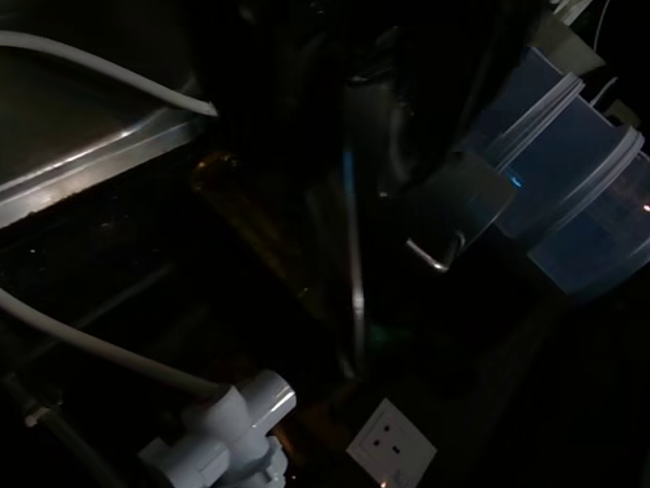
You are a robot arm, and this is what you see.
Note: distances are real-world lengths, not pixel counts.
[INFO] pixel [15, 215] → pixel [186, 453] length: 25.8 centimeters.
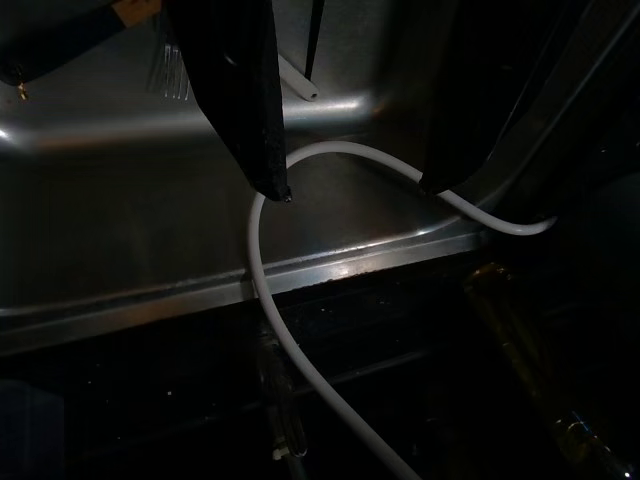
[INFO] pixel [358, 426] → pixel [26, 74] length: 39.9 centimeters.
